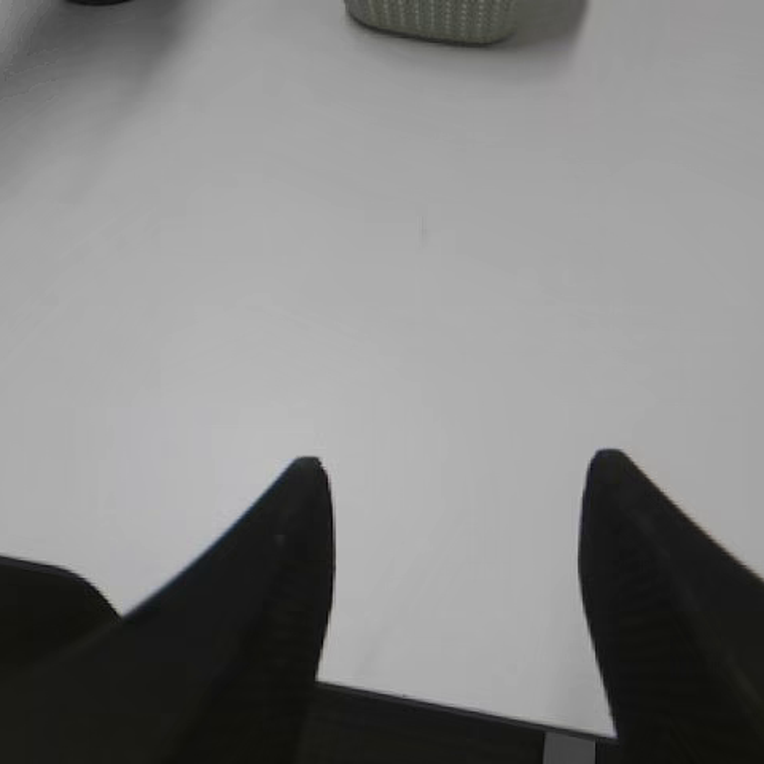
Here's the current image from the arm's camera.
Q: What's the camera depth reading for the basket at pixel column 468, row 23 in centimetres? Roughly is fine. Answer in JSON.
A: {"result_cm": 49}
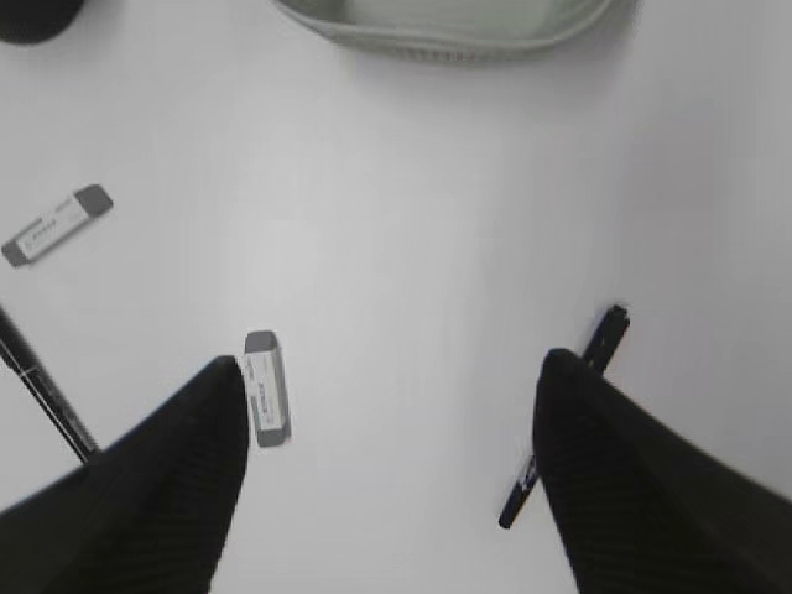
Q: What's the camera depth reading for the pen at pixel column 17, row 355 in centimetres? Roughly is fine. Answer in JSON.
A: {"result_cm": 34}
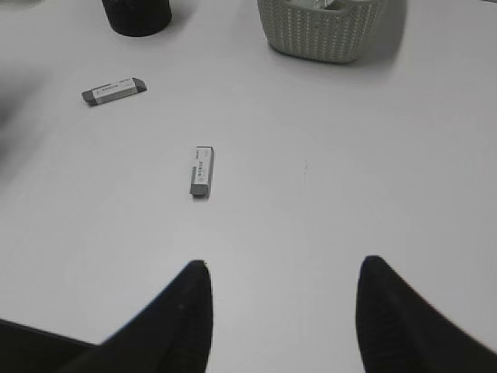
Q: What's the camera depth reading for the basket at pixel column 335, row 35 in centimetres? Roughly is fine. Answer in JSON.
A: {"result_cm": 48}
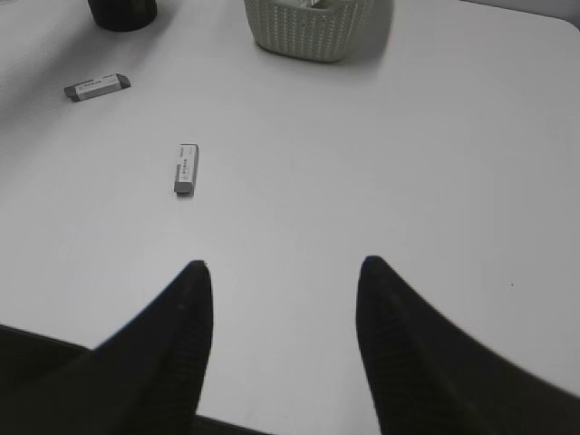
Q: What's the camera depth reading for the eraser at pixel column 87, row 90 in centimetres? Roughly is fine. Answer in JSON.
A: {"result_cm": 46}
